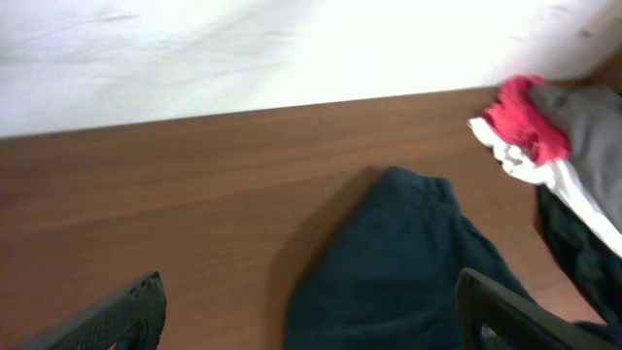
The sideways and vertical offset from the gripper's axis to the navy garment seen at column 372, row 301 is 6.8 centimeters to the right and 20.6 centimeters down.
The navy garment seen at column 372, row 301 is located 28.1 centimeters from the end effector's fingertips.
